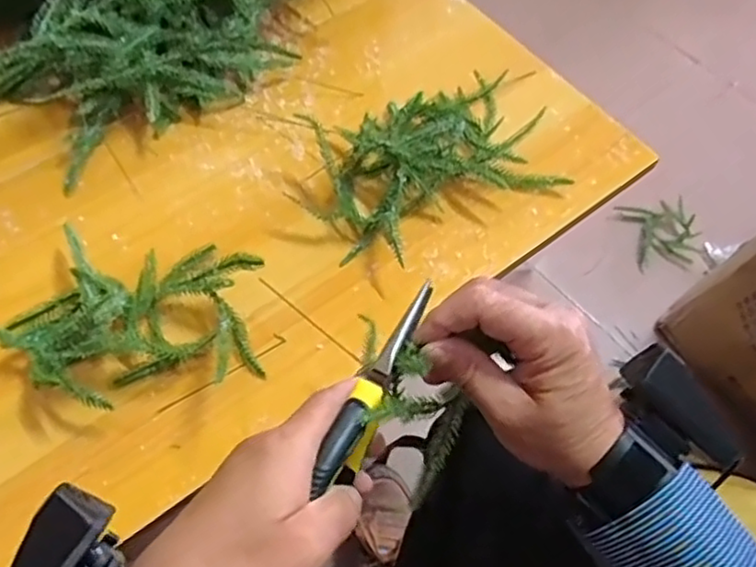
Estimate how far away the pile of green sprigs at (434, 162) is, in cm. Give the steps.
Endpoints: (334, 225), (561, 176)
Actual span ≈ 18.0 cm
Span in pixels = sqrt((561 - 334)^2 + (225 - 176)^2) = 232 px
Focal length ≈ 670 px
Depth = focal length * actual span / span in pixels = 670 * 18.0 / 232 = 52.0 cm
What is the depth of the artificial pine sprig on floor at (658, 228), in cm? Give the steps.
Endpoints: (615, 207), (701, 253)
Actual span ≈ 16.2 cm
Span in pixels = sqrt((701 - 615)^2 + (253 - 207)^2) = 98 px
Depth = focal length * actual span / span in pixels = 670 * 16.2 / 98 = 110.8 cm
